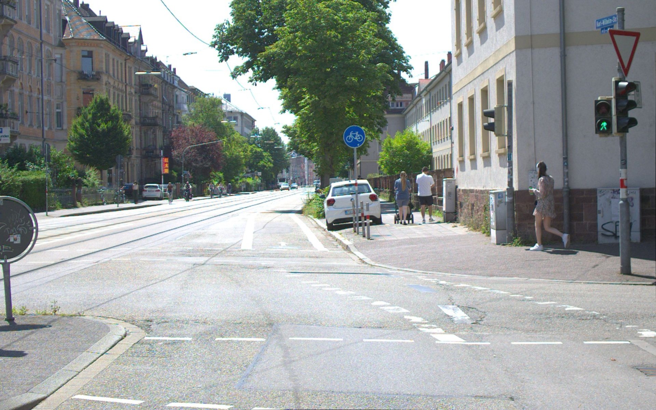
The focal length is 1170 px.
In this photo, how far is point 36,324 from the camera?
38.7 feet

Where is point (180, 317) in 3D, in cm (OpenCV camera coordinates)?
(-159, 127, 1282)

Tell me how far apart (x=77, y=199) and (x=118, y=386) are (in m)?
64.9

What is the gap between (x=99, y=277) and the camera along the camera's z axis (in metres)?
18.3

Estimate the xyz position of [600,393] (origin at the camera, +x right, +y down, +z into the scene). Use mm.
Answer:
(2067, 1435, 8807)

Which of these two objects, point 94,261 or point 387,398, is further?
point 94,261

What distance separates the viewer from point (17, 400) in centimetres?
799

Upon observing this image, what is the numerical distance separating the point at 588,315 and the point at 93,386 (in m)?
6.35

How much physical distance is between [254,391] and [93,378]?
1.41 meters

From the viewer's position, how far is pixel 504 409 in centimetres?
809

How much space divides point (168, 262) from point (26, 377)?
42.4 feet

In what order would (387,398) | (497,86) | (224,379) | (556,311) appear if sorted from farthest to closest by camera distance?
(497,86) > (556,311) > (224,379) > (387,398)

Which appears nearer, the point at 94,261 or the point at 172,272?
the point at 172,272

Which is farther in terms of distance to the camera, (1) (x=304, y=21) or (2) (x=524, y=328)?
(1) (x=304, y=21)

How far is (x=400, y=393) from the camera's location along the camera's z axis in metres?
8.60

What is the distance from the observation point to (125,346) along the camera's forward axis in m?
10.8

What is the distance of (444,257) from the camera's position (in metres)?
22.8

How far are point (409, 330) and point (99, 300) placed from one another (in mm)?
4542

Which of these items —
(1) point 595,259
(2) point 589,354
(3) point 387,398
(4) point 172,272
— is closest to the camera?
(3) point 387,398

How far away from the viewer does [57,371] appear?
925 cm

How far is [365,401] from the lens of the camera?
8.28 metres

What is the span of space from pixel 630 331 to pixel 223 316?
437 cm

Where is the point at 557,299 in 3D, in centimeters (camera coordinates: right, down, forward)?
(297, 125, 1498)
